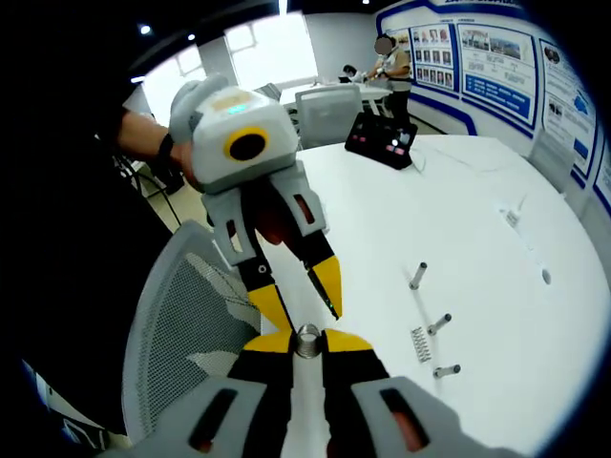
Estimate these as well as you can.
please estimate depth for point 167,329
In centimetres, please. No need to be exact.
Approx. 19 centimetres.

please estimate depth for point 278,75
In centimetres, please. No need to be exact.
Approx. 309 centimetres.

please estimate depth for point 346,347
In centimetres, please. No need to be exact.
Approx. 8 centimetres.

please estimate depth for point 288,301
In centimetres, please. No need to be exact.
Approx. 31 centimetres.

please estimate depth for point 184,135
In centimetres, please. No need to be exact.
Approx. 10 centimetres.

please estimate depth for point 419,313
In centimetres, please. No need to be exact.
Approx. 25 centimetres.

